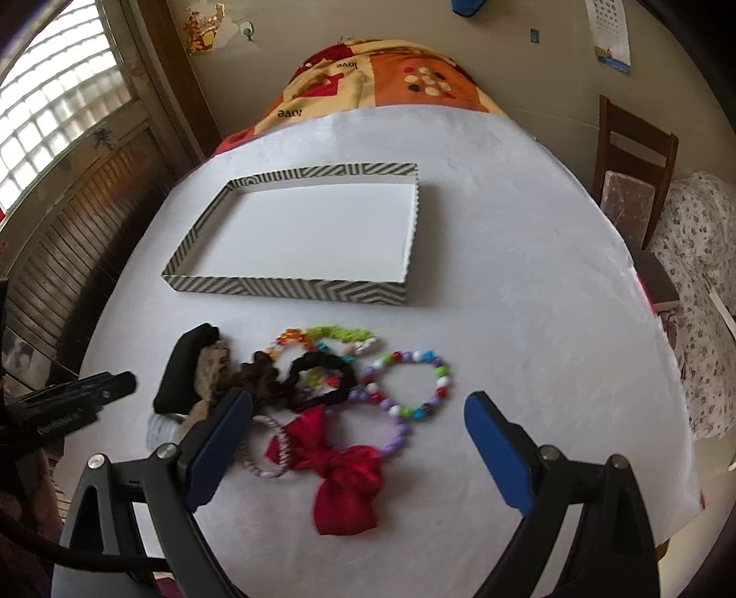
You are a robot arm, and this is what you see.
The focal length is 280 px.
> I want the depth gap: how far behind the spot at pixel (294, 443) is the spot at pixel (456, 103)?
222 millimetres.
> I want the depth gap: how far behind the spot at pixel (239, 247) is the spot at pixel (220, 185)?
103 millimetres.
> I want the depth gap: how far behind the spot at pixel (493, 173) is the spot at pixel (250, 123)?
348 millimetres.
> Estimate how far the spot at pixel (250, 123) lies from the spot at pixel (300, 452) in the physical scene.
954 millimetres.
